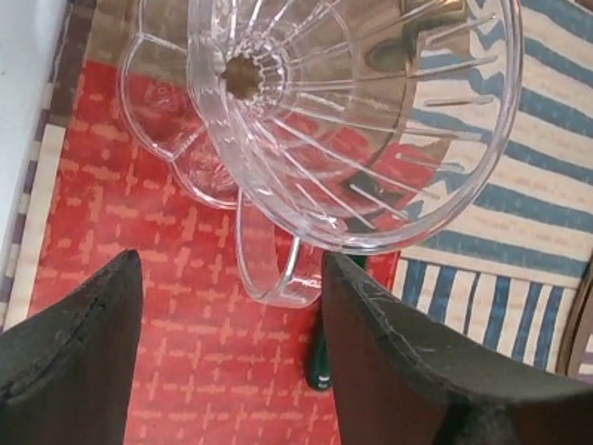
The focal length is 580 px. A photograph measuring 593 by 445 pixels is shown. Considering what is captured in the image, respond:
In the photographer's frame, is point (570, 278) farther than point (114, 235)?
Yes

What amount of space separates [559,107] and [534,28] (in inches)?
1.79

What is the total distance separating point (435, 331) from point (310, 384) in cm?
16.1

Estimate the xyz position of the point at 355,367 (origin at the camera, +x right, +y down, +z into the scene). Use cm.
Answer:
(1.1, 2.7, 11.1)

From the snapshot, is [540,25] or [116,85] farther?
[540,25]

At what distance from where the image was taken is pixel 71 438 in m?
0.085

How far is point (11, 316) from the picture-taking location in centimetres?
18.2

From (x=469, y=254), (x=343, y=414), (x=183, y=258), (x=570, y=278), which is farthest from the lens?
(x=570, y=278)

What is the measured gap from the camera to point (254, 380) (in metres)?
0.238

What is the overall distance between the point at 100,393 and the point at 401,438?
0.176ft

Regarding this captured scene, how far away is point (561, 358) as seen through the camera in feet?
1.133

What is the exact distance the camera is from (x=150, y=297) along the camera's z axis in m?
0.208

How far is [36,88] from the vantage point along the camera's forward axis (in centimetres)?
17.9

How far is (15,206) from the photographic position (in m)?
0.180

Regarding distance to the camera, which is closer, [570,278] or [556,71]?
[556,71]

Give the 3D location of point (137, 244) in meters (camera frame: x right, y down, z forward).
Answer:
(-0.057, 0.008, 0.203)

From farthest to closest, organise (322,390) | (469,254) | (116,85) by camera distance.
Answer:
(469,254), (322,390), (116,85)

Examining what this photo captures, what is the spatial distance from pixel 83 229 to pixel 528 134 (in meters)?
0.229

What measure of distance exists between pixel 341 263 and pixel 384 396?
48 mm

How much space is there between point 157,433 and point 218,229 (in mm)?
81

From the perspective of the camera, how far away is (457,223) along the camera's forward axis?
28.8 centimetres

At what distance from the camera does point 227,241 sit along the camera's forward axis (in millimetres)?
222

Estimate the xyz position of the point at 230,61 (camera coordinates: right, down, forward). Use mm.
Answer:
(-24, -58, 206)
